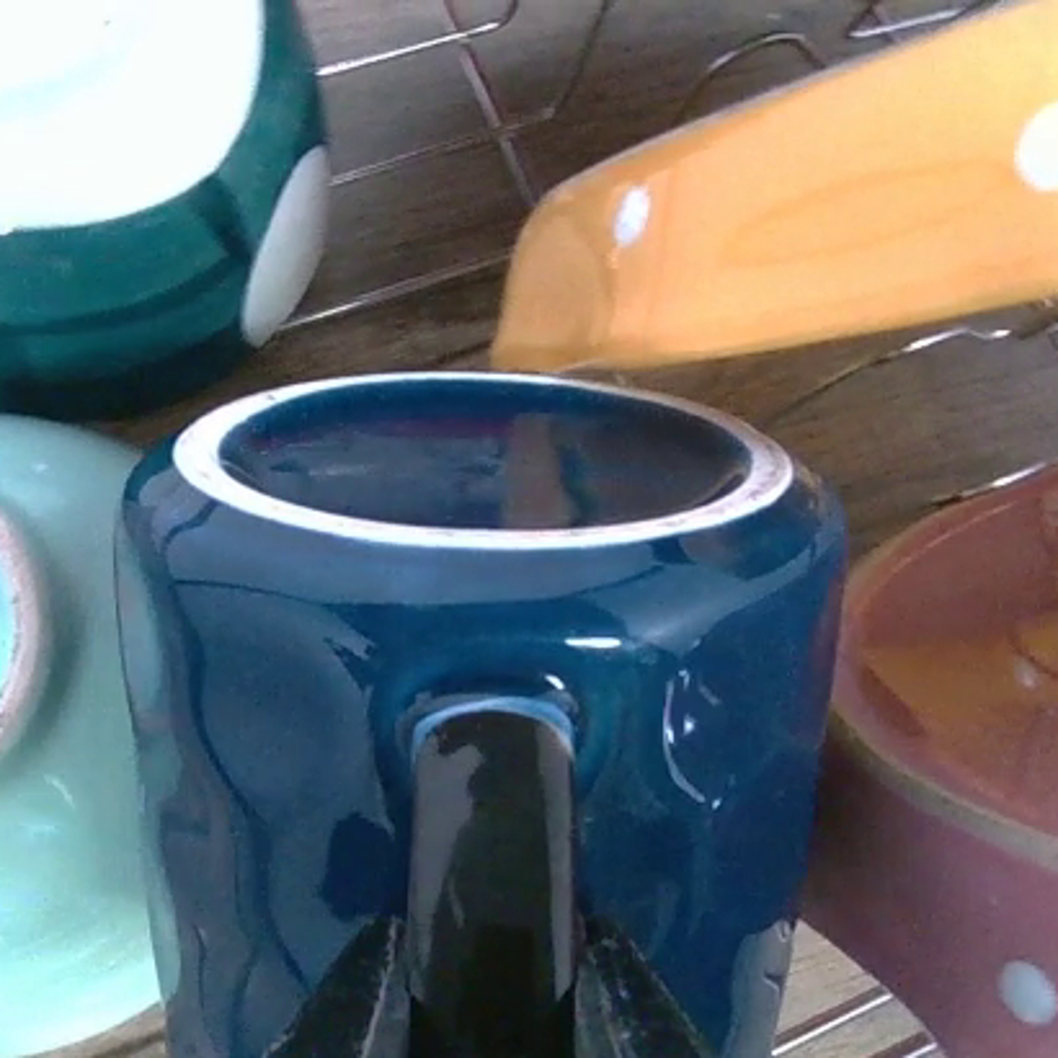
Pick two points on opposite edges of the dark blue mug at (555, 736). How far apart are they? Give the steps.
Physical span ≈ 7.4 cm
Edges: (140, 760), (823, 722)
Span in pixels = sqrt((823 - 140)^2 + (760 - 722)^2) = 684 px
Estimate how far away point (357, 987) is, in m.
0.076
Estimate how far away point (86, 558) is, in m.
0.144
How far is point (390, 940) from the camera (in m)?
0.085
